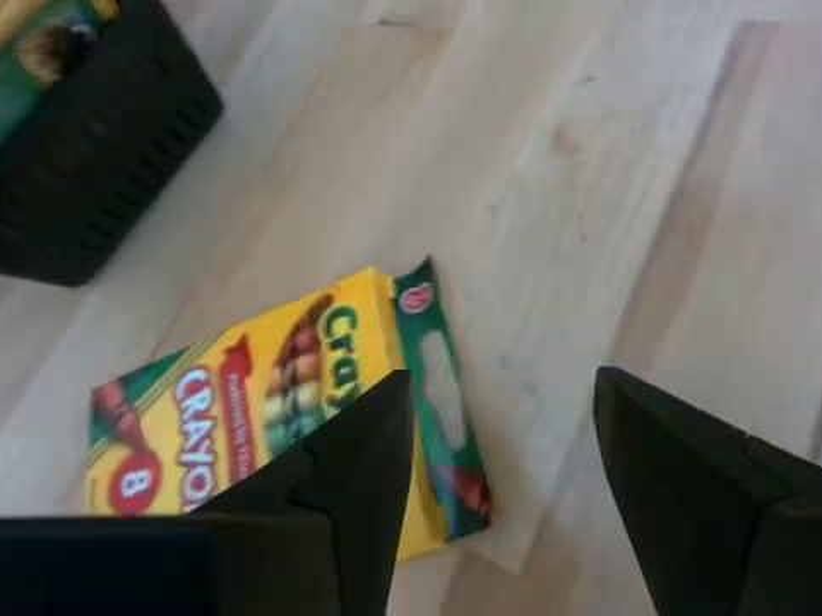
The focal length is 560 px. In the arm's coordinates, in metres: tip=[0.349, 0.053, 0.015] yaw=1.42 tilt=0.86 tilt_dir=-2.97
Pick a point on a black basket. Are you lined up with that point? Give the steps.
Black basket: at (55, 199)
Spot straight below the gripper: (544, 430)
Gap right in the picture ≈ -0.141 m
Gap up in the picture ≈ 0.075 m
Picture right, in the arm's axes = (cos(yaw), sin(yaw)) = (cos(1.42), sin(1.42)) = (0.150, 0.989)
Picture up, in the arm's axes = (-sin(yaw), cos(yaw)) = (-0.989, 0.150)
Move = gap right × picture right + gap up × picture up = -0.141 × (0.150, 0.989) + 0.075 × (-0.989, 0.150) = (-0.095, -0.128) m
Goal = tip + move = (0.349, 0.053) + (-0.095, -0.128) = (0.254, -0.075) m
Length of the move = √((-0.095)² + (-0.128)²) = 0.159 m
Lined up (within 0.02 m)? 0.159 ≥ 0.02, so no
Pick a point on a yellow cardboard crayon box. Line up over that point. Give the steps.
Yellow cardboard crayon box: at (208, 411)
Spot straight below the gripper: (544, 430)
Gap right in the picture ≈ -0.087 m
Gap up in the picture ≈ 0.009 m
Picture right, in the arm's axes = (cos(yaw), sin(yaw)) = (cos(1.42), sin(1.42)) = (0.150, 0.989)
Picture up, in the arm's axes = (-sin(yaw), cos(yaw)) = (-0.989, 0.150)
Move = gap right × picture right + gap up × picture up = -0.087 × (0.150, 0.989) + 0.009 × (-0.989, 0.150) = (-0.022, -0.085) m
Goal = tip + move = (0.349, 0.053) + (-0.022, -0.085) = (0.327, -0.032) m
Length of the move = √((-0.022)² + (-0.085)²) = 0.088 m
Lined up to begin with (within 0.02 m)? 0.088 ≥ 0.02, so no
